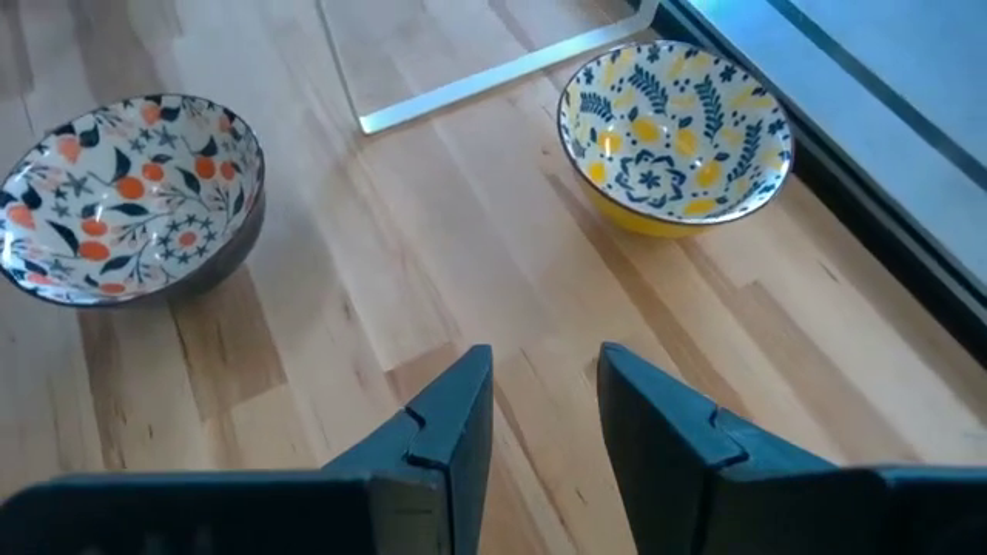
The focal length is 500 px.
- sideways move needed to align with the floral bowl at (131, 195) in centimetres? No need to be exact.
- Left 22 cm
